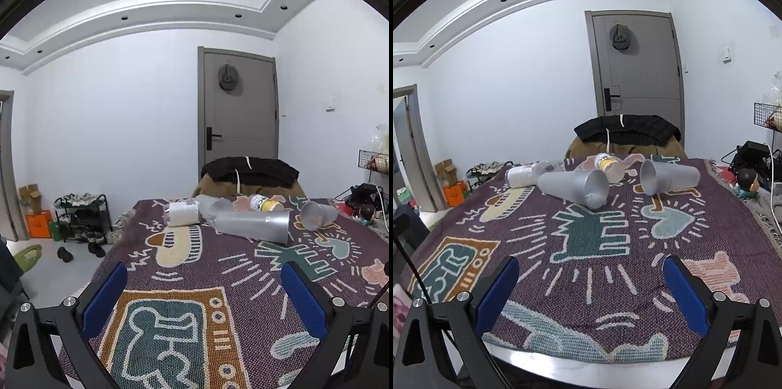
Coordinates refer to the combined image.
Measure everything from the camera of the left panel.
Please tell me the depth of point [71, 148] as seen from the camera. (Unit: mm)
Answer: 1723 mm
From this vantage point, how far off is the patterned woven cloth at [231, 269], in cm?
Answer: 33.7 cm
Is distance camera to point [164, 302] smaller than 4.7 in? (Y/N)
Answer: N
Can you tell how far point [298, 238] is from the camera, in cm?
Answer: 43.7 cm
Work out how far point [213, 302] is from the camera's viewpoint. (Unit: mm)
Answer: 255 mm
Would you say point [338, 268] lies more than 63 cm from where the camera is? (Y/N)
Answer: N
